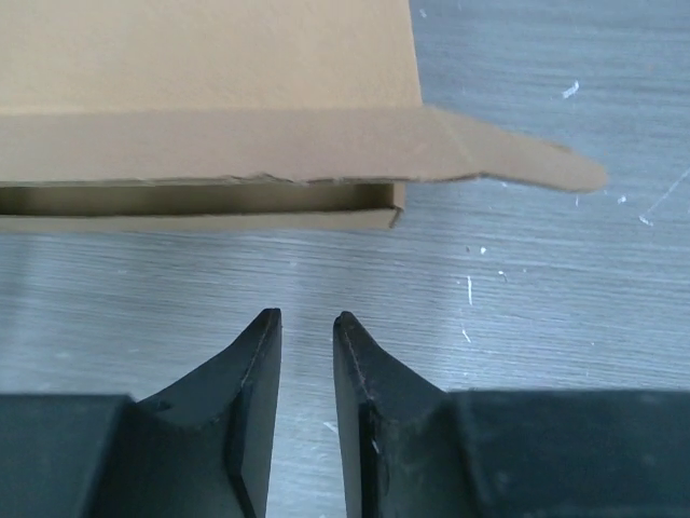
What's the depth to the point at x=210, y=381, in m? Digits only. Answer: 0.086
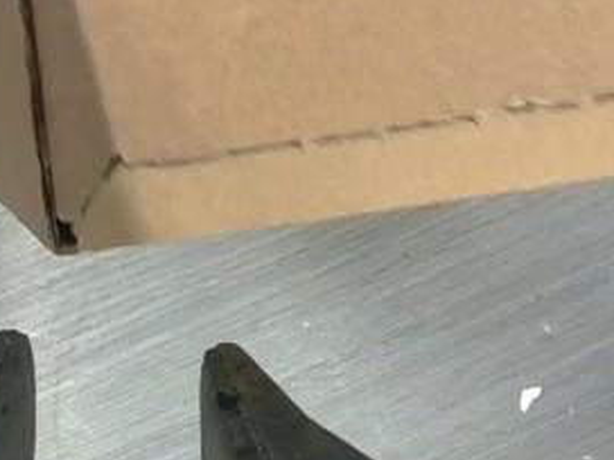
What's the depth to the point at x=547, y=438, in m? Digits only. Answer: 0.397
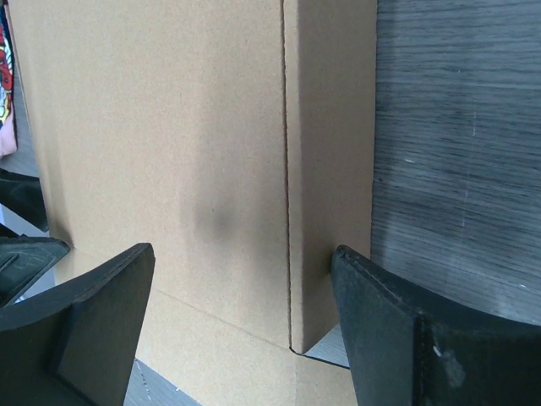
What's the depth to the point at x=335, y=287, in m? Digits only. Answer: 0.144
